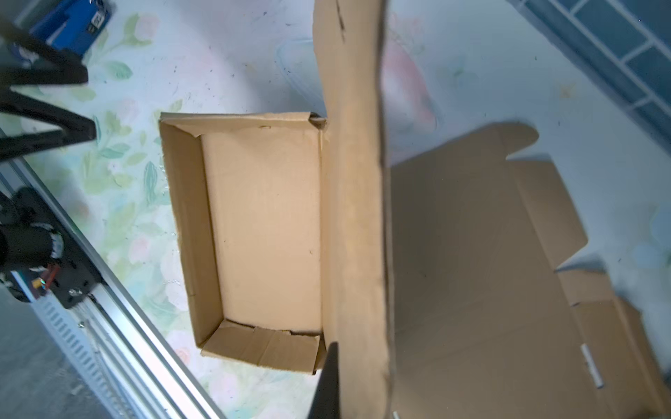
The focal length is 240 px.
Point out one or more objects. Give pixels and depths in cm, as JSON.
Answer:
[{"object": "blue packet", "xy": [72, 26], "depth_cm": 37.0}]

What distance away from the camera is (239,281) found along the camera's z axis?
33.5cm

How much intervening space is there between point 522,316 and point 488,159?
0.212 meters

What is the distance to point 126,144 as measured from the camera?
0.385 meters

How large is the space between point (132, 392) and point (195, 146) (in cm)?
38.1

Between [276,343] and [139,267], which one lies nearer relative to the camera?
[276,343]

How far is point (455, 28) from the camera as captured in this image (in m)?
0.352

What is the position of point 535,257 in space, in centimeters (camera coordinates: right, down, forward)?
(27.2, 5.0, 33.1)

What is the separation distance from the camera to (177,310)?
370mm

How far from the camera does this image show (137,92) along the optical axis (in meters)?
0.386

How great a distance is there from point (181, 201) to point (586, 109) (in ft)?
1.804

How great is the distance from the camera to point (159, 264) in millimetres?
375

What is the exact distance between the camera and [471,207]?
34.0cm

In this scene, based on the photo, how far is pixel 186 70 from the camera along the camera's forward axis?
1.251 ft

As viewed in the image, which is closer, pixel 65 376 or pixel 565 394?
pixel 565 394

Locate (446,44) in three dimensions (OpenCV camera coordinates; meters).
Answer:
(0.156, -0.244, 0.352)

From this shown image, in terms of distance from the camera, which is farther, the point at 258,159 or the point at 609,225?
the point at 609,225

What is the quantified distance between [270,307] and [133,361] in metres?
0.248
